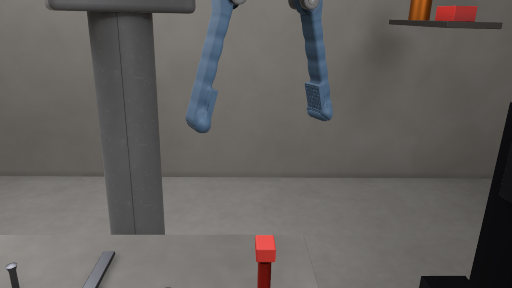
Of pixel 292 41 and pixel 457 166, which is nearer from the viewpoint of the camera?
pixel 292 41

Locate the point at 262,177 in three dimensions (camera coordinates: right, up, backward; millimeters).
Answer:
(44, -224, -2610)

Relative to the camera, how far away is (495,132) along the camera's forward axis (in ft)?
8.453

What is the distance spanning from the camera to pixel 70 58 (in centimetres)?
232.2

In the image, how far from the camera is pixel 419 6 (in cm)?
188.2

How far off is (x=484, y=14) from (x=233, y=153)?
1747 millimetres

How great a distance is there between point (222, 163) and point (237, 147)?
0.149m

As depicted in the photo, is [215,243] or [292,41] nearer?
[215,243]

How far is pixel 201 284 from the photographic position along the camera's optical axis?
65.2cm

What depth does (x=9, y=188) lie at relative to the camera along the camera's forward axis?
2.363 m

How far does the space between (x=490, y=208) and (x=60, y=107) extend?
2326 millimetres

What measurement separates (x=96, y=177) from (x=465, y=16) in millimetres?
2251

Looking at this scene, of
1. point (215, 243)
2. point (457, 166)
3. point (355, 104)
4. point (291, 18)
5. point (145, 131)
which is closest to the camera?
point (215, 243)

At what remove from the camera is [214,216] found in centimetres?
209.2

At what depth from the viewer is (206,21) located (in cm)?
228.6

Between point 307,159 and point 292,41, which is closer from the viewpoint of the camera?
point 292,41

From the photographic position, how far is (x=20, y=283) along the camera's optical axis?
644 mm

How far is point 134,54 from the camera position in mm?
914

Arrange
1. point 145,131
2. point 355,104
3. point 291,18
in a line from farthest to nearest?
point 355,104 → point 291,18 → point 145,131

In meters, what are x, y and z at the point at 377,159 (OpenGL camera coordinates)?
(0.812, -0.104, -2.604)

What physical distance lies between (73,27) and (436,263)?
90.03 inches

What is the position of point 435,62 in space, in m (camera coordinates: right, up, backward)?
(1.113, 0.505, -2.415)

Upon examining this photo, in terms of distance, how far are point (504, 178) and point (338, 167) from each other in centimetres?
166.6
